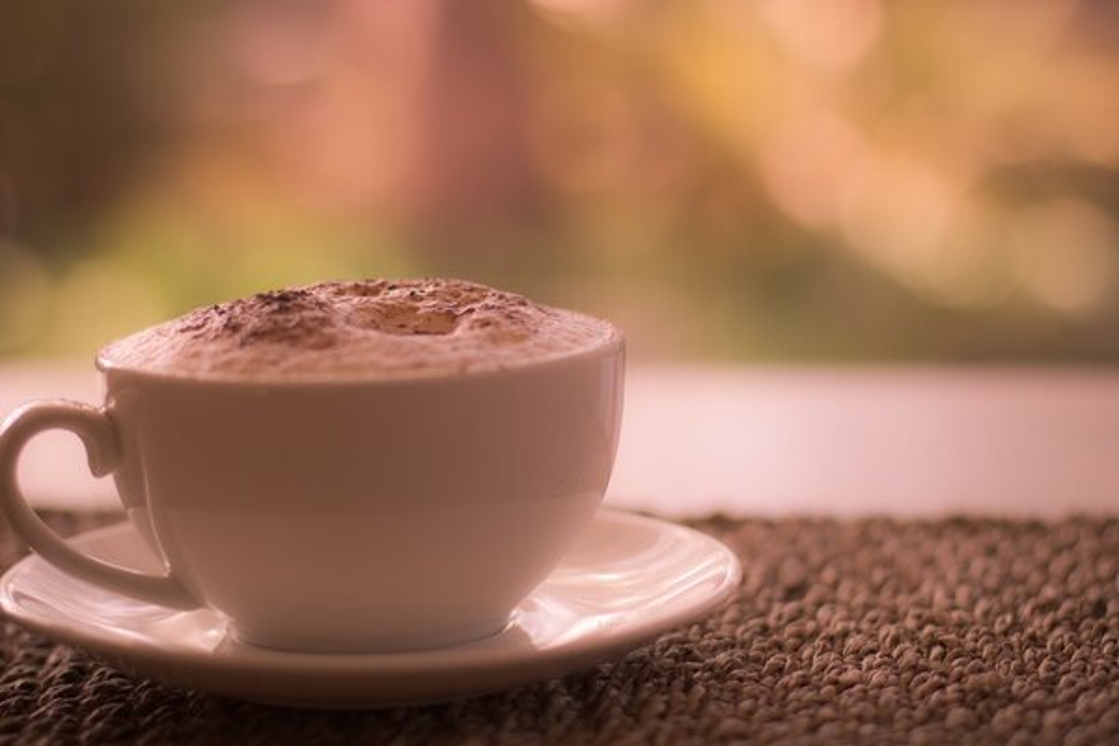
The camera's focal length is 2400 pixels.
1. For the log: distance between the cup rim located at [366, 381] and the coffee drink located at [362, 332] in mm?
20
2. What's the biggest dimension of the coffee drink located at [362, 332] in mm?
94
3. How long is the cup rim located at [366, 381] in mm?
99
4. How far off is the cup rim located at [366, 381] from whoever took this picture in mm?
422
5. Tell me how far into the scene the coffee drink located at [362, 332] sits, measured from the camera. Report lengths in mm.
440
